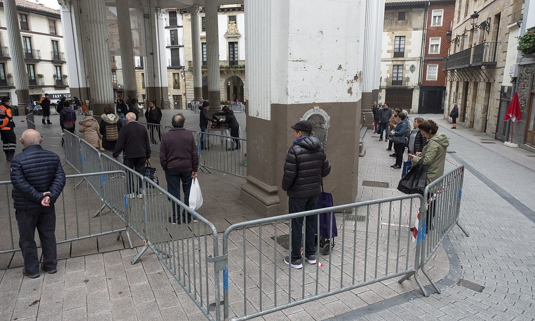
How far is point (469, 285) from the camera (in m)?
4.484
